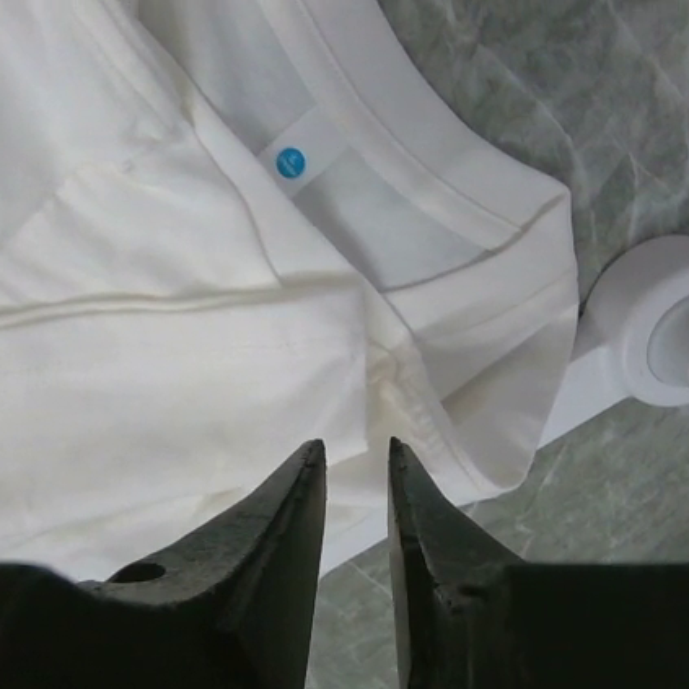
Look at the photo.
Operator: What's the approach-axis offset to the white t-shirt near (x=106, y=316) from the fingertips?
Robot: 6.2 centimeters
Operator: Measure the sideways offset of the white t-shirt near (x=106, y=316) from the jaws.
Robot: 8.1 centimeters to the left
